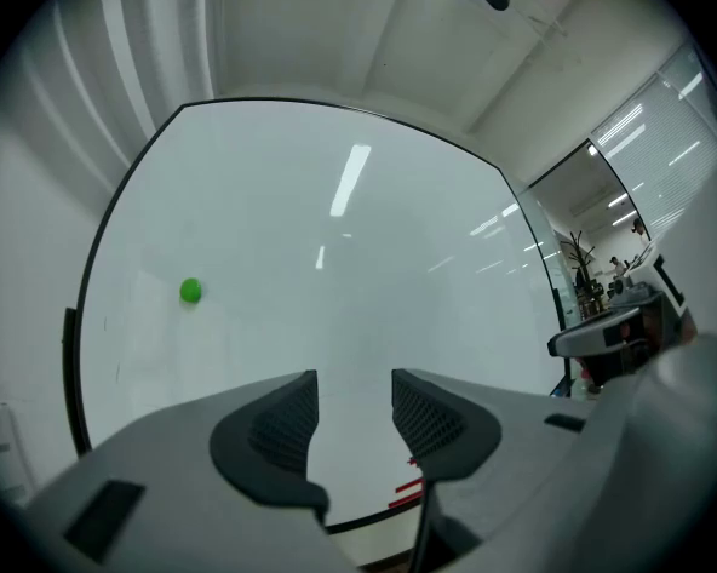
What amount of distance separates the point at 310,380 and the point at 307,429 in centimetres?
3.0

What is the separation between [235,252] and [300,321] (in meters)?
0.128

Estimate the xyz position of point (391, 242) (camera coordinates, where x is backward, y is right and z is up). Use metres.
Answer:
(-0.293, 0.055, 0.072)

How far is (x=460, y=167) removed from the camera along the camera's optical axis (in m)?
0.475

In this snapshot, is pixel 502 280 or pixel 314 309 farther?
pixel 502 280

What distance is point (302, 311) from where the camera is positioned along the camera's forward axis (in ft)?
0.726

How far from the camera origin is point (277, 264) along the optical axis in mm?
228

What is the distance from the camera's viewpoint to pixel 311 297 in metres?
0.230

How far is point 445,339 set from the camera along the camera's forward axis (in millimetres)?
272

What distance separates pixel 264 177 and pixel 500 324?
531 millimetres

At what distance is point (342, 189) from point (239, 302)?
0.244 m

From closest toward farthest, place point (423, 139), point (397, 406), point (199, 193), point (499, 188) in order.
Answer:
point (397, 406)
point (199, 193)
point (423, 139)
point (499, 188)

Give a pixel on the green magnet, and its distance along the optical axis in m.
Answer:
(191, 291), 0.175 m

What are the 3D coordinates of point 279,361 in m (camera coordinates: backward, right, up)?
(-0.196, -0.093, -0.089)

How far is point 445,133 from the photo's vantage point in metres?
1.641

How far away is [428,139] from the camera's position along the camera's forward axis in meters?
0.474

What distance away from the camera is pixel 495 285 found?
1.161ft

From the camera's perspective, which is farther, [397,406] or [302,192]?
[302,192]
